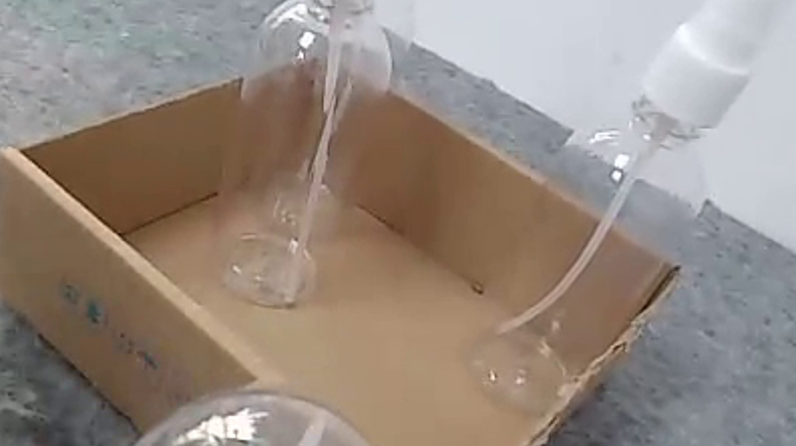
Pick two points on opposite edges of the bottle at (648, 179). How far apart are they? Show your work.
Physical size ≈ 5.0 cm
Endpoints: (569, 144), (705, 204)
Size in pixels = √((705 − 569)² + (204 − 144)²) = 149 px
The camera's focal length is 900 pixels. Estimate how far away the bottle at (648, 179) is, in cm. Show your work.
Distance = focal length × physical size ÷ size in pixels = 900 × 5.0 ÷ 149 = 30.2 cm
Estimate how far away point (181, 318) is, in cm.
27.1
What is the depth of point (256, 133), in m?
0.34
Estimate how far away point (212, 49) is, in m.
0.53
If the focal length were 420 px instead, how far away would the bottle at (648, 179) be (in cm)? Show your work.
Distance = focal length × physical size ÷ size in pixels = 420 × 5.0 ÷ 149 = 14.1 cm
